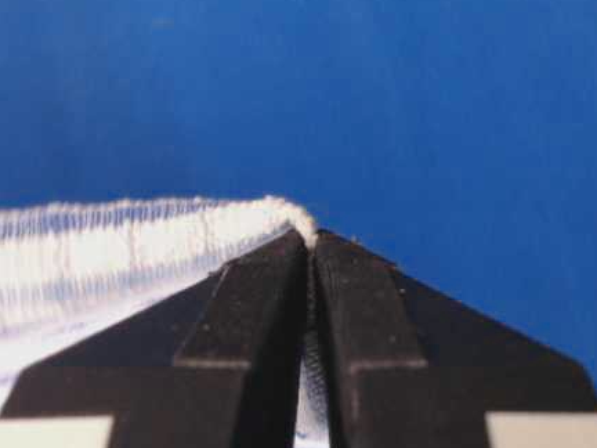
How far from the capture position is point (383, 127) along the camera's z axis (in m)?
0.307

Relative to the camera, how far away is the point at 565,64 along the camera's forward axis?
12.78 inches

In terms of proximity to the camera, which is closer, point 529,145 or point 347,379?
point 347,379

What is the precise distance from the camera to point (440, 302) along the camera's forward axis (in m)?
0.110

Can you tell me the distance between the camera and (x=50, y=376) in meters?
0.085

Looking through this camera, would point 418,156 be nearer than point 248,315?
No

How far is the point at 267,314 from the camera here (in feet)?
0.349

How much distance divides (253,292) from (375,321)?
19 millimetres

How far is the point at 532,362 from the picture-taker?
3.48 inches

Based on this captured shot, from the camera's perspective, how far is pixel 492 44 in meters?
0.323

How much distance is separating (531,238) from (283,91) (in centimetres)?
9.8

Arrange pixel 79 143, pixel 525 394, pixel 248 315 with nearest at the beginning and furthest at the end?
pixel 525 394 < pixel 248 315 < pixel 79 143

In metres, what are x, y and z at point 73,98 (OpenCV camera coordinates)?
(-0.073, -0.041, 0.295)

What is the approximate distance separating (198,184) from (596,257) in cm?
13.7

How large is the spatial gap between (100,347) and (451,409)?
0.122ft

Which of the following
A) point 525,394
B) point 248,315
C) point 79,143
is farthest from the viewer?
point 79,143

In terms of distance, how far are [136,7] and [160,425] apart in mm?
249

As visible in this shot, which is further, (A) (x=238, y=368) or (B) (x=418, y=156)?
(B) (x=418, y=156)

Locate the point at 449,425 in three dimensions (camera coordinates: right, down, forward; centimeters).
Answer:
(1.3, 1.8, 7.9)

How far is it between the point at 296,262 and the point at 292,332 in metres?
0.012

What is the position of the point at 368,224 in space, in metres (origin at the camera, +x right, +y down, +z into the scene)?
(0.023, 0.000, 0.296)

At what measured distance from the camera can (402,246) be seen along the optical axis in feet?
0.971

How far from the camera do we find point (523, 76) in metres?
0.321
